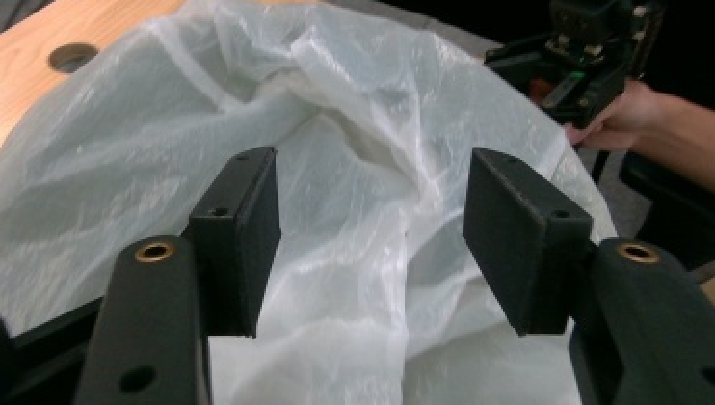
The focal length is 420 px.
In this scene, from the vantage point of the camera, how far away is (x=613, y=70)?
0.293 metres

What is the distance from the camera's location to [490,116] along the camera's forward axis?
172 mm

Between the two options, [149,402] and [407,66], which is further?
[407,66]

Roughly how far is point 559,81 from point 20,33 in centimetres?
53.6

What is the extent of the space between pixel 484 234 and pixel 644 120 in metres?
0.315

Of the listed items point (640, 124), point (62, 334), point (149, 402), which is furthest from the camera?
point (640, 124)

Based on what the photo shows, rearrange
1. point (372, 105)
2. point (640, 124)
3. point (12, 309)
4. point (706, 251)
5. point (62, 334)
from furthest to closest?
1. point (706, 251)
2. point (640, 124)
3. point (372, 105)
4. point (12, 309)
5. point (62, 334)

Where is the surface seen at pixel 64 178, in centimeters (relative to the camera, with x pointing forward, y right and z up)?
(13.6, -9.8, 0.8)

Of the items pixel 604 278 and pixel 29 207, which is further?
pixel 29 207

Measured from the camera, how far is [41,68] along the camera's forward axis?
16.18 inches

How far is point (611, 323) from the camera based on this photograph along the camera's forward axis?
64mm

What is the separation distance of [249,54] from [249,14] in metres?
0.020

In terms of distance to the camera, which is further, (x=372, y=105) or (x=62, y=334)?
(x=372, y=105)

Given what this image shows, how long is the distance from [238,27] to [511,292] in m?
0.148

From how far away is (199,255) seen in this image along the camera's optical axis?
0.078 m

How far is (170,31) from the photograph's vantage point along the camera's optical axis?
6.44 inches

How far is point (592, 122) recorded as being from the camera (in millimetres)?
302

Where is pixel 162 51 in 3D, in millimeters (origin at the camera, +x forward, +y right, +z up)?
(161, -77, 60)

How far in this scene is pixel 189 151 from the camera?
15.9cm

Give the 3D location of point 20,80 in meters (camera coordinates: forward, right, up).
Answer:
(0.398, -0.333, 0.121)

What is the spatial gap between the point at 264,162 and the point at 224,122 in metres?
0.076

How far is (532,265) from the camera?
0.262ft

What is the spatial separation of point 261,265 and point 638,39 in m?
0.338
